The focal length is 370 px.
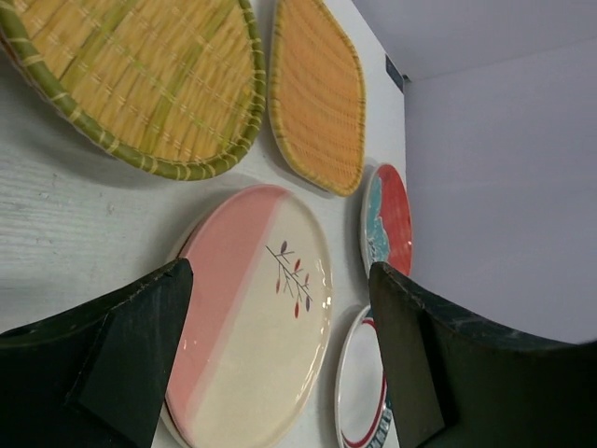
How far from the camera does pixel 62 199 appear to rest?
0.616 ft

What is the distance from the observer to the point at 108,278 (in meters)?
0.207

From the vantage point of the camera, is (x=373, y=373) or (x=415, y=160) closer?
(x=373, y=373)

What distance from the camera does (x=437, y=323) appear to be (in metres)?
0.082

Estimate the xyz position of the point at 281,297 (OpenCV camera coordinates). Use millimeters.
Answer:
(-9, 60, 314)

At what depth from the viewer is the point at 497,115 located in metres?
0.711

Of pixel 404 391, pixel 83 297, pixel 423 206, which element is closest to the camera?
pixel 404 391

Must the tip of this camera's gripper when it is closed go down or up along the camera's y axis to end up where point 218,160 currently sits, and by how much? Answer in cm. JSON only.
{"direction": "up", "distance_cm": 6.0}

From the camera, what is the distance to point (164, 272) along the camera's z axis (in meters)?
0.127

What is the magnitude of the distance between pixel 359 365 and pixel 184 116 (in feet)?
1.293

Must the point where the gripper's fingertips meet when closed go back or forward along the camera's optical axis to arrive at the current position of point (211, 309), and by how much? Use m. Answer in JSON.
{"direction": "forward", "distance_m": 0.096}

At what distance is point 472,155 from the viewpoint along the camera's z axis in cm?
72.8

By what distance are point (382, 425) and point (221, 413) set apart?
0.364m

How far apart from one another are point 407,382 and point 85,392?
78 millimetres

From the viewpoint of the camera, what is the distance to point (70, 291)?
0.189 meters

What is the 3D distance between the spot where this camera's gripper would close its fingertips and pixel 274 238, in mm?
157

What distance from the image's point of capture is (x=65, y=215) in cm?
18.9

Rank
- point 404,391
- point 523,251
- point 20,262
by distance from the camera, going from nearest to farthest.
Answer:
1. point 404,391
2. point 20,262
3. point 523,251

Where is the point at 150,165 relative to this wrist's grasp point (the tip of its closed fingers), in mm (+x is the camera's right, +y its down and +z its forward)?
(-67, -48, 38)

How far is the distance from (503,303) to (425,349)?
2.308 ft

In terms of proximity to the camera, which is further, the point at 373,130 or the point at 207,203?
the point at 373,130

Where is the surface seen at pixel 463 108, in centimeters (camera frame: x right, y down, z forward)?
(35.3, -24.4, 74.7)

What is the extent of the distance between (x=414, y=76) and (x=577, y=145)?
33.3cm

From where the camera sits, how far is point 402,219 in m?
0.624

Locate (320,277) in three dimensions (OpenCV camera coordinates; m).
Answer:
(0.029, 0.051, 0.371)

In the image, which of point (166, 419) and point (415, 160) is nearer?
point (166, 419)

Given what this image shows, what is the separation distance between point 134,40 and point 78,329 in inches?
7.18
